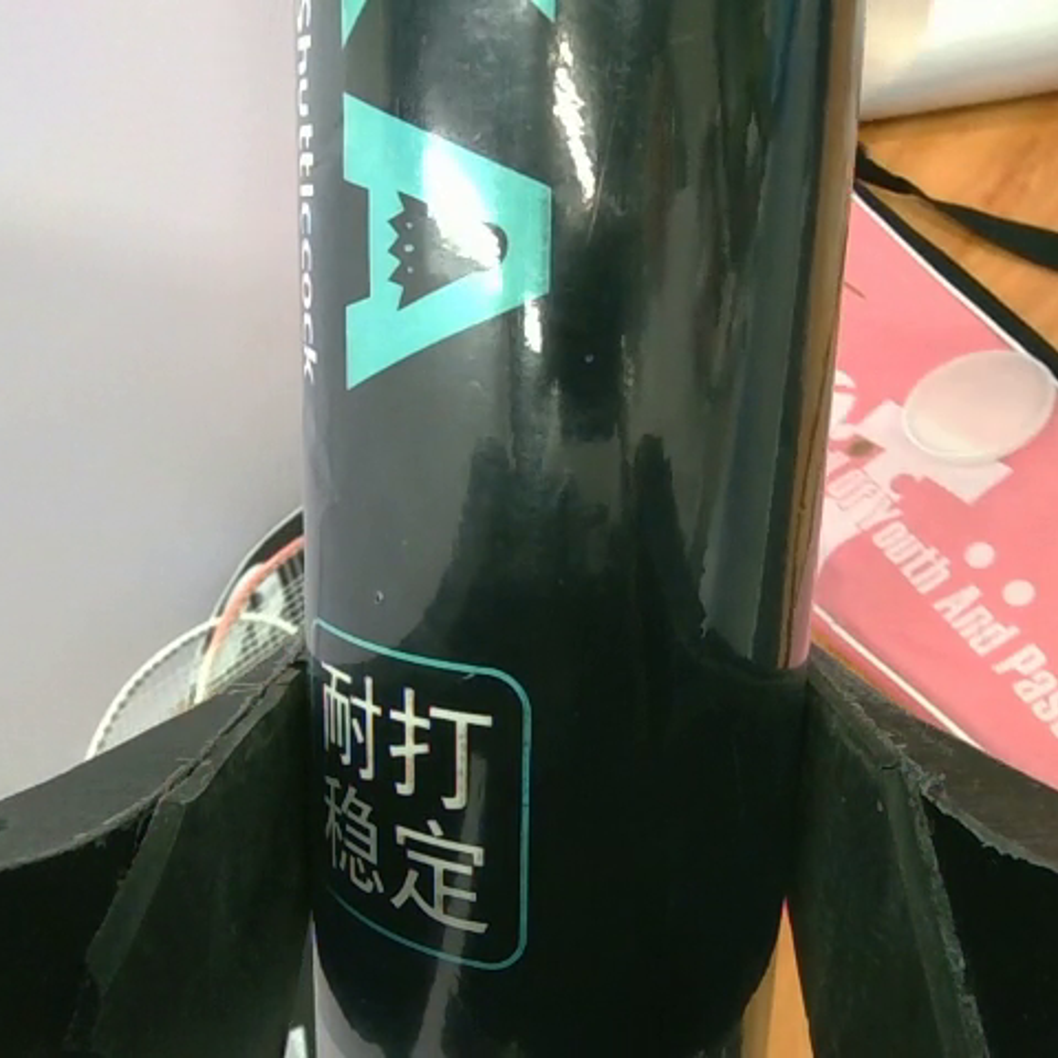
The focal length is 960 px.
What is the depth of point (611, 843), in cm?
9.5
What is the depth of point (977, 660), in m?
0.372
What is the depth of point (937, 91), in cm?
57.8
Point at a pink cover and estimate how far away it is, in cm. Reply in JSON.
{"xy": [1037, 600], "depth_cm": 37.3}
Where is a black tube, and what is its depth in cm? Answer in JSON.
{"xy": [576, 155], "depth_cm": 8.2}
